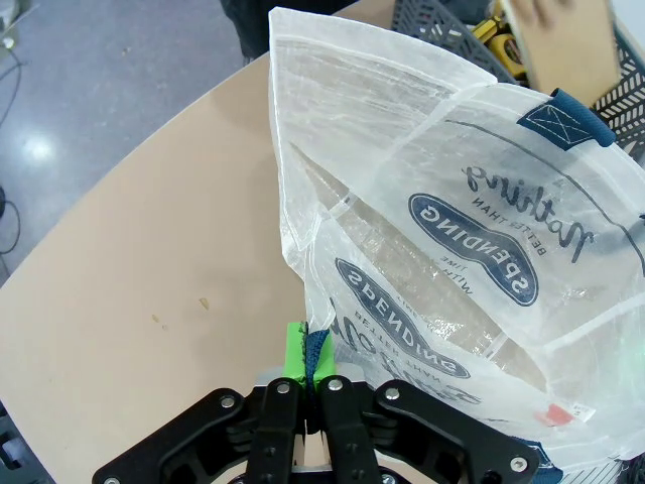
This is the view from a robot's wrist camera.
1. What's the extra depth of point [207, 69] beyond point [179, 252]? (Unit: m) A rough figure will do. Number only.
1.0
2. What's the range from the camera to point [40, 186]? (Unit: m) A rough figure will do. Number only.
1.3
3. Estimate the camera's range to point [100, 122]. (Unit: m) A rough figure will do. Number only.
1.3
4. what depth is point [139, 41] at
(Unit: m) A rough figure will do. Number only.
1.3
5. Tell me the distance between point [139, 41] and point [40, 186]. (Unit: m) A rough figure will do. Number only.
0.8
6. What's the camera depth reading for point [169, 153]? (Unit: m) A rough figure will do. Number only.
0.4
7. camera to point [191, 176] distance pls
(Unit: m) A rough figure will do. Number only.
0.4
